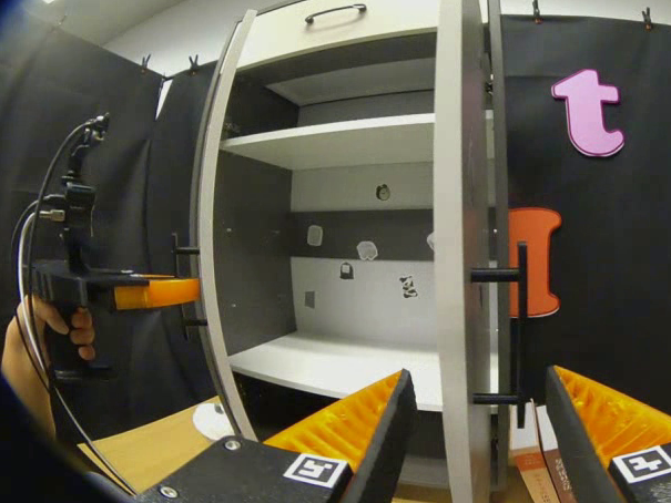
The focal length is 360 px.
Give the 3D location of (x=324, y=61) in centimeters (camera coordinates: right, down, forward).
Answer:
(-4.9, -37.5, 56.3)

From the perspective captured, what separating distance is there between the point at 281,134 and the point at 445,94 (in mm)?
407

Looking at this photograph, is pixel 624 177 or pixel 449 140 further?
pixel 624 177

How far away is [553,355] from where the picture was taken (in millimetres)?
708

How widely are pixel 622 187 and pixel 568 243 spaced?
21.9 centimetres

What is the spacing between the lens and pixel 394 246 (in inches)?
28.99

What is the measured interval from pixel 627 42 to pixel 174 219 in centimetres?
164.0

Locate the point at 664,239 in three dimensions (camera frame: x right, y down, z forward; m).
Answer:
(0.765, -0.007, 0.578)

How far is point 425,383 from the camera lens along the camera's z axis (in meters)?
0.515

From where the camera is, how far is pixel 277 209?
80.6 centimetres

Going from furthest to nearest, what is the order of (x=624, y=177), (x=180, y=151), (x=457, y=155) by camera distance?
(x=180, y=151) → (x=624, y=177) → (x=457, y=155)

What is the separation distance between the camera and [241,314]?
0.698 m

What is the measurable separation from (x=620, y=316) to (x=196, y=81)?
1.687 m

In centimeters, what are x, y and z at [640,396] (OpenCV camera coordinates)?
(69.4, 46.2, 58.3)

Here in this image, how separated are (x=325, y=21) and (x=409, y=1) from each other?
15.7 centimetres

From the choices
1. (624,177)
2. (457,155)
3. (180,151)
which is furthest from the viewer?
(180,151)

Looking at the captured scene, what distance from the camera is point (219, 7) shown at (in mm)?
1935

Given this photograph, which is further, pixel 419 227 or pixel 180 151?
pixel 180 151

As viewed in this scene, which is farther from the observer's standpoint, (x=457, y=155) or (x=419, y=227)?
(x=419, y=227)

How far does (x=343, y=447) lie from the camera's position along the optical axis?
10.9cm

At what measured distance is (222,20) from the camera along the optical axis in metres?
1.907

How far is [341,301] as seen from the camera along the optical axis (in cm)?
79.7

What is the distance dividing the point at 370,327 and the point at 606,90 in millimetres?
927
